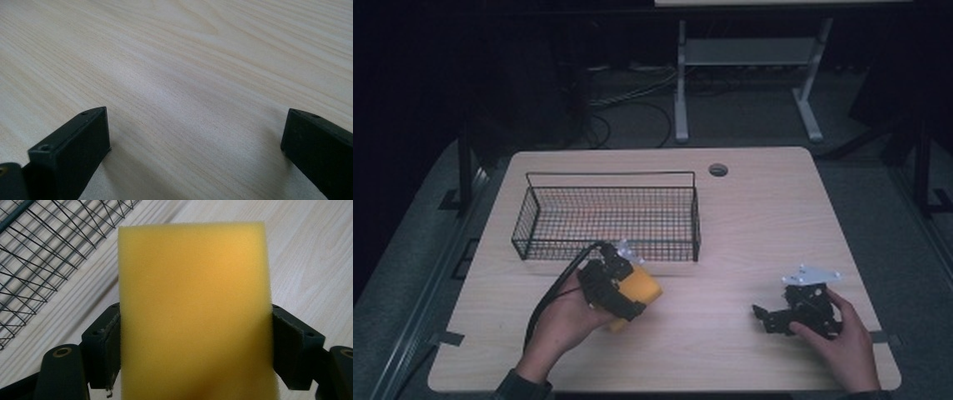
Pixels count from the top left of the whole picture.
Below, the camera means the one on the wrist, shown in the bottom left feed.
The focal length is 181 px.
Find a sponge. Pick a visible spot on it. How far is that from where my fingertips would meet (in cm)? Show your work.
Where the fingertips would meet: pixel (191, 312), depth ~ 11.4 cm
Sponge: pixel (193, 312), depth ~ 7.1 cm
Forward = object depth - fingertip depth = 7.1 - 11.4 = -4.3 cm
Right of the fingertips ~ -0.3 cm
Down from the fingertips ~ -0.2 cm
Straight-line distance = sqrt(forward**2 + right**2 + down**2) = sqrt((-4.3)**2 + (-0.3)**2 + (-0.2)**2) = 4.3 cm
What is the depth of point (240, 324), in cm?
7.1
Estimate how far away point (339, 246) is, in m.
0.180
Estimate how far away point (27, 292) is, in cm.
16.4
